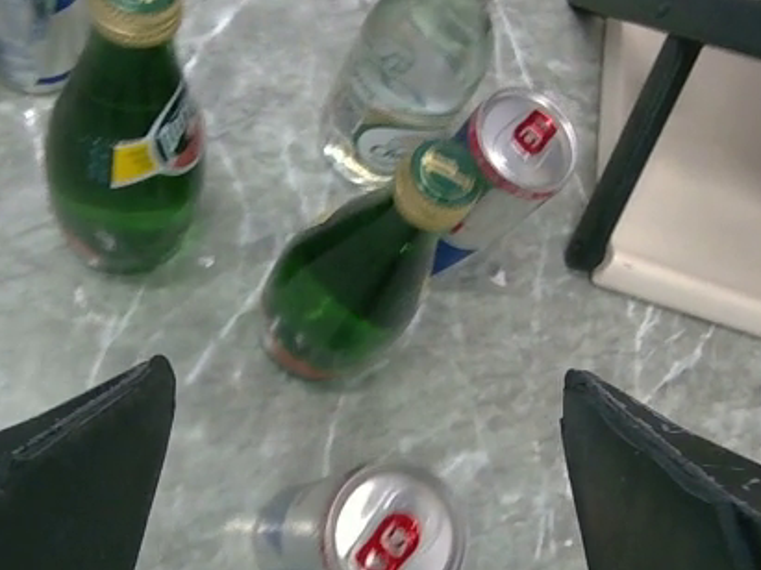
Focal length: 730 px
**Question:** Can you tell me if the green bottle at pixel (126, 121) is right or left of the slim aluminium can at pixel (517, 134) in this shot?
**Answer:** left

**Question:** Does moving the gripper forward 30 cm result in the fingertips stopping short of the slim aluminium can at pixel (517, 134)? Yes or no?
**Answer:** No

